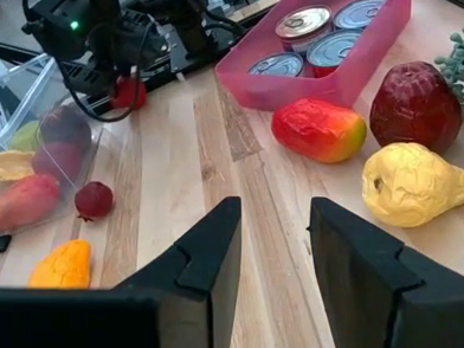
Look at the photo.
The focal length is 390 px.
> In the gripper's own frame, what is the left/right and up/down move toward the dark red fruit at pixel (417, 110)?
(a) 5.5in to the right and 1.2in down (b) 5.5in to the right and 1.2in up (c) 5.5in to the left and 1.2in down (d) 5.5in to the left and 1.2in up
(a)
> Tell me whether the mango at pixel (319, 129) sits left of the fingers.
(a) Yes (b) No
(b)
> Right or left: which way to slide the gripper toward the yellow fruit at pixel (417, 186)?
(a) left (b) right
(b)
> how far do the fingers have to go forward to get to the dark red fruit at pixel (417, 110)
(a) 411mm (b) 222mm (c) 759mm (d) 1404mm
(b)
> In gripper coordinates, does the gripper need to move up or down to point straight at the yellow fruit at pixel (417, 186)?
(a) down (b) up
(a)
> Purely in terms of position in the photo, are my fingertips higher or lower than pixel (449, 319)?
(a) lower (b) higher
(b)
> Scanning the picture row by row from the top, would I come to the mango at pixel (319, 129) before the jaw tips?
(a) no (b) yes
(b)
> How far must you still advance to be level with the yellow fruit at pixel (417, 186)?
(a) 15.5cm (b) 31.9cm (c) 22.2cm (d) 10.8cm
(a)
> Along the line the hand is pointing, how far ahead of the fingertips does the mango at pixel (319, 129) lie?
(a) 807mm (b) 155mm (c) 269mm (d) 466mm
(c)
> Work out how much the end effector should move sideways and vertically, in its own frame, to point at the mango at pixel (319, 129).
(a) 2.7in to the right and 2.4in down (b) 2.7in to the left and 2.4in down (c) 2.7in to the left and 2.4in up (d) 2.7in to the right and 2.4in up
(a)
